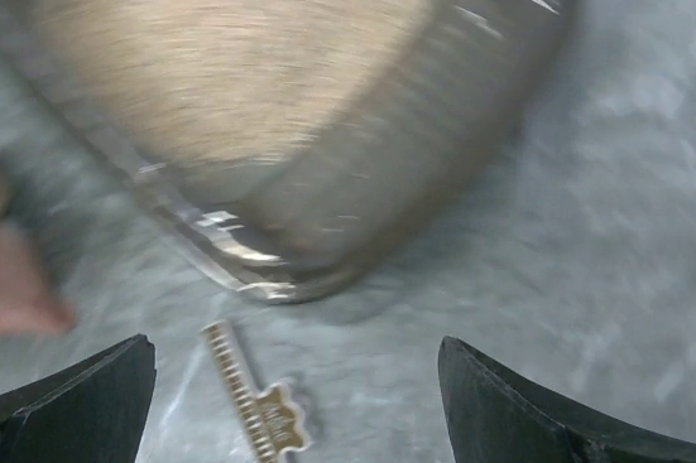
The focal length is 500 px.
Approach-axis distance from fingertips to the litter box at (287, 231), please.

10.0 centimeters

